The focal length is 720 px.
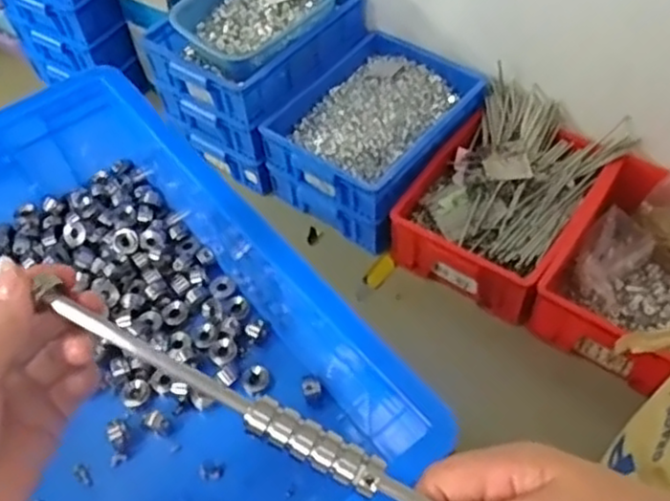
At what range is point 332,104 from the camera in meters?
1.590

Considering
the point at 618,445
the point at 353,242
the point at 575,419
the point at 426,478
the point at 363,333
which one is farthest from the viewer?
the point at 353,242

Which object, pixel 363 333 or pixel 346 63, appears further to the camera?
pixel 346 63

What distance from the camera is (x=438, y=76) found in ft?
5.459

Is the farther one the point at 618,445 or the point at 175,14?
the point at 175,14

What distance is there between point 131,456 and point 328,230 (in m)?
1.142

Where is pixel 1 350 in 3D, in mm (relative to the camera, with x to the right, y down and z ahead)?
(-146, 44, 313)

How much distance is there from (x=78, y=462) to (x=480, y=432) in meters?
1.104

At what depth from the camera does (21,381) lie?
13.88 inches

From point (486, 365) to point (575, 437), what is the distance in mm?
216

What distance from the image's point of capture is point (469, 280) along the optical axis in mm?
1412

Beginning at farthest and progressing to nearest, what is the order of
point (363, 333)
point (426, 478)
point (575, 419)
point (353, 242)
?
1. point (353, 242)
2. point (575, 419)
3. point (363, 333)
4. point (426, 478)

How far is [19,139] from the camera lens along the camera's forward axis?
0.564 meters

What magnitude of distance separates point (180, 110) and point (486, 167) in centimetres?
69.7

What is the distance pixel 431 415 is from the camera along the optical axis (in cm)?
36.9

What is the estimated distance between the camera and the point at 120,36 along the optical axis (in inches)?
69.15

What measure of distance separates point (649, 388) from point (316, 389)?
99.2 centimetres

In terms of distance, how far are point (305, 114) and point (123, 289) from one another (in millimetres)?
1120

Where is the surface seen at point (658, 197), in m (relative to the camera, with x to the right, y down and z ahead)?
(0.659, -0.108, 1.457)

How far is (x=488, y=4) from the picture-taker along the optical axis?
1.713m

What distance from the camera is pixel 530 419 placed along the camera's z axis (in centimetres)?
142.3

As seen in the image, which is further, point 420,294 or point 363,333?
point 420,294

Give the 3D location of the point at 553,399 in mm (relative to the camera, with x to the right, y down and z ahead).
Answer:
(423, 288, 1387)
